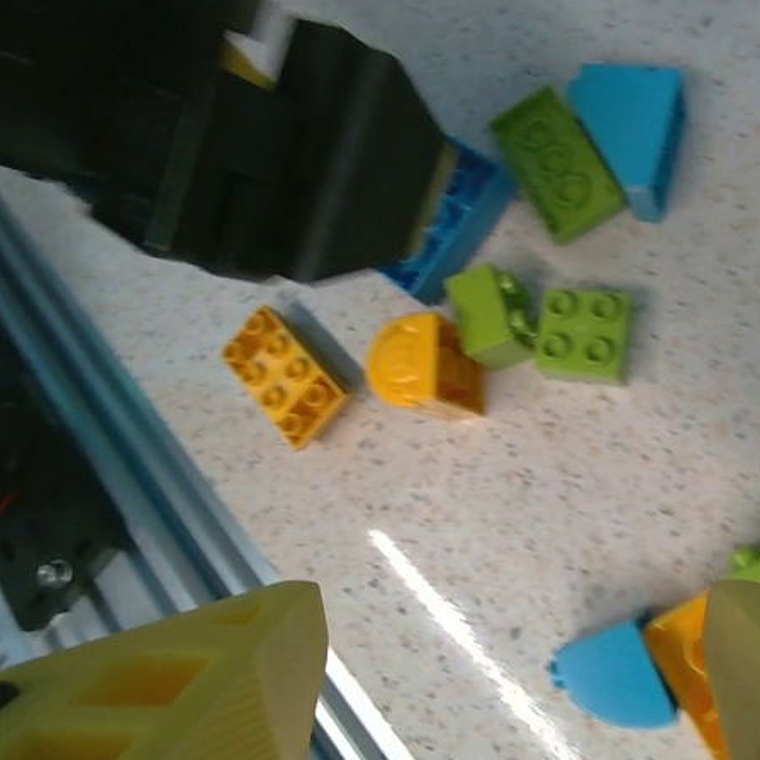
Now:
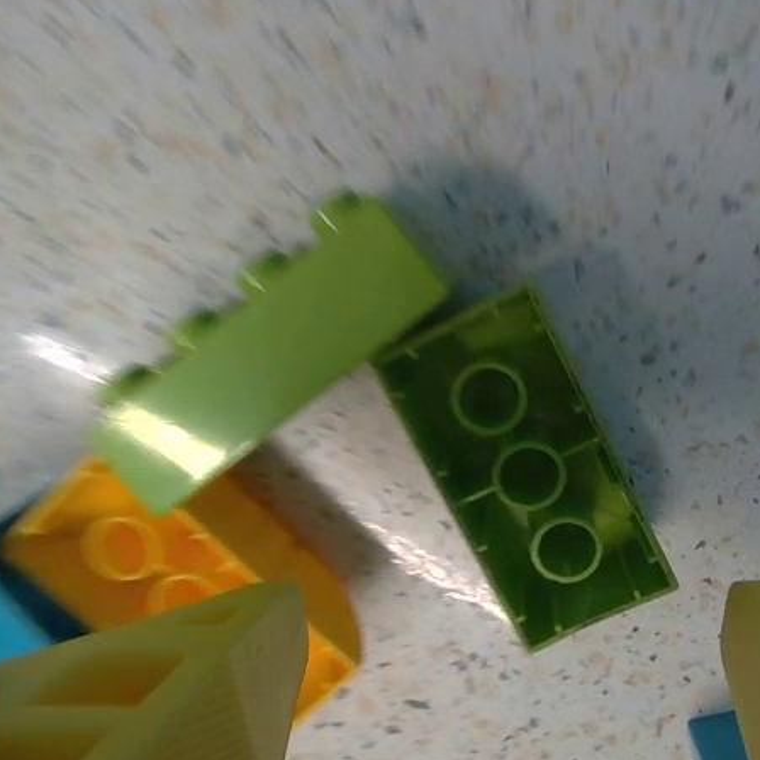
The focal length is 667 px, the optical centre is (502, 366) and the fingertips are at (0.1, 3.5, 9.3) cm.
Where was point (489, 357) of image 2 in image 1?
out of view
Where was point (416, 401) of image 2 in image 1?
out of view
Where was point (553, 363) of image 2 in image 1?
out of view
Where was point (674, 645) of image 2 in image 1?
out of view
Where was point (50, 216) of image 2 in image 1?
[682, 454]
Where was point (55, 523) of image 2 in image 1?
[668, 628]
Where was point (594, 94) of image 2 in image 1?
out of view
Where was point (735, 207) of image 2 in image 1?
out of view
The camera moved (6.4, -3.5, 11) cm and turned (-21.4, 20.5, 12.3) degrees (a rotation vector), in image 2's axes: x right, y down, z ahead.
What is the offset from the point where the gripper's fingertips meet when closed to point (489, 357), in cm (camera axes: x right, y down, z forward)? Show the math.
In image 1: out of view, so can't triangulate
Depth by eye ~ 12.0 cm
Right of the camera = (x - centre x) * depth / focal length = (489 - 502) * 12.0 / 667 = -0.2 cm
Down from the camera = (y - centre y) * depth / focal length = (357 - 366) * 12.0 / 667 = -0.2 cm
Offset = (right, down, depth) - fingertips = (-0.2, -0.2, 12.0) - (0.1, 3.5, 9.3) = (-0.3, -3.7, 2.7) cm
Would the fingertips close on that exact spot? no
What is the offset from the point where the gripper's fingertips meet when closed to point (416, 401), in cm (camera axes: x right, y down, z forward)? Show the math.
In image 1: out of view, so can't triangulate
Depth by eye ~ 12.1 cm
Right of the camera = (x - centre x) * depth / focal length = (416 - 502) * 12.1 / 667 = -1.6 cm
Down from the camera = (y - centre y) * depth / focal length = (401 - 366) * 12.1 / 667 = 0.6 cm
Offset = (right, down, depth) - fingertips = (-1.6, 0.6, 12.1) - (0.1, 3.5, 9.3) = (-1.7, -2.9, 2.8) cm
Would the fingertips close on that exact spot? no
